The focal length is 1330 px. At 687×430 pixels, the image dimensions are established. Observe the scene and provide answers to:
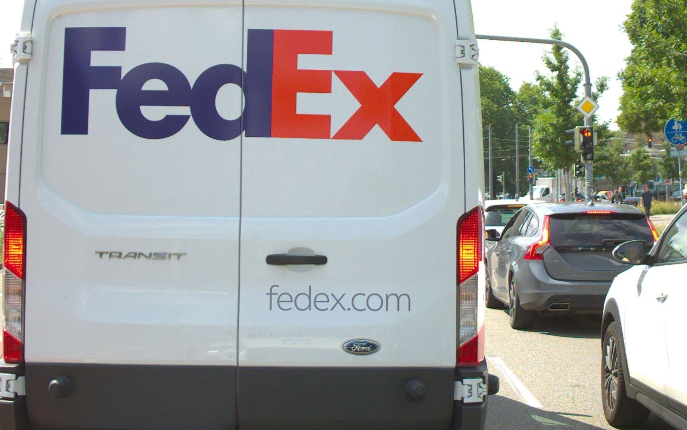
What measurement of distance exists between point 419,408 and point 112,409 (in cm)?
118

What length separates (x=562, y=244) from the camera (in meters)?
14.6

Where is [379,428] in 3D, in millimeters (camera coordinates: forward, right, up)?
(5119, 139, -812)

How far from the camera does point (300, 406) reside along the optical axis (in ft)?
16.8

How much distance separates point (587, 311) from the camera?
14446 millimetres

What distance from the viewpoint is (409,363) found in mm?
5151

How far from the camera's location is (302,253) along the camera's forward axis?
513cm

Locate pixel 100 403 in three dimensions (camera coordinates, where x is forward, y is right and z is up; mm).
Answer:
(5156, -942, -723)

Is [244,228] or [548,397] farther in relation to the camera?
[548,397]

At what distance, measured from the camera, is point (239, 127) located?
523 centimetres

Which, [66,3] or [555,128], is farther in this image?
[555,128]

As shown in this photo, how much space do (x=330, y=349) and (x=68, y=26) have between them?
5.35ft

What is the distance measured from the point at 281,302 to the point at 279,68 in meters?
0.90

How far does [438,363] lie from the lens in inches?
204

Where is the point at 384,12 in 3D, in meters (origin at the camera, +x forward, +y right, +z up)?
(5.21, 0.16, 0.78)

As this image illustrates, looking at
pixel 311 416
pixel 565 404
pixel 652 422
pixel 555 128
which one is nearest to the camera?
pixel 311 416

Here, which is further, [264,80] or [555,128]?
[555,128]

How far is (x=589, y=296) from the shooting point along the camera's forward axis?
1437 centimetres

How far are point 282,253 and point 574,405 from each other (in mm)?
5314

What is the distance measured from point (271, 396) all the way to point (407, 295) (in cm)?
65

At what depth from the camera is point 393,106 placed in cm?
520

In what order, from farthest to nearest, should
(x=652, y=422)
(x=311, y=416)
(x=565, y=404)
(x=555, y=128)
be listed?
(x=555, y=128)
(x=565, y=404)
(x=652, y=422)
(x=311, y=416)

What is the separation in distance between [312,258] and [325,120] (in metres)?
0.54
